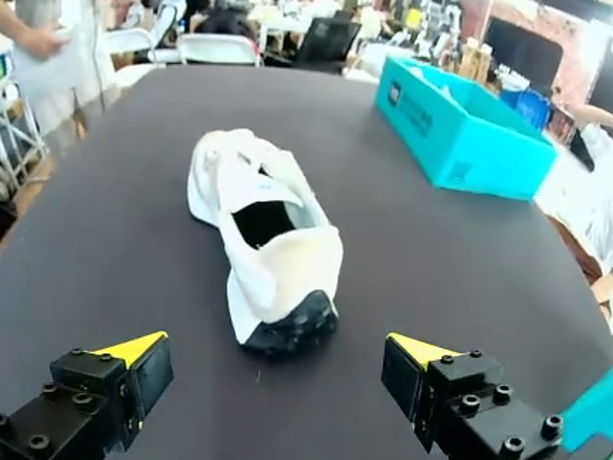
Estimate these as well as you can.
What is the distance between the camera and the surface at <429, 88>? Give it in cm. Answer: 47.2 cm.
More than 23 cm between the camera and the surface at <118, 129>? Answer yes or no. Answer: Yes.
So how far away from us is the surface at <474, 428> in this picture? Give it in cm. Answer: 4.6 cm.
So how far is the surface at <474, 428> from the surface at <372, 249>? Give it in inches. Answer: 12.1 in.
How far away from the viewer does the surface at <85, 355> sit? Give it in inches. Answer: 2.7 in.
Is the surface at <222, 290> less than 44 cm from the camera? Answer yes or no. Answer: Yes.
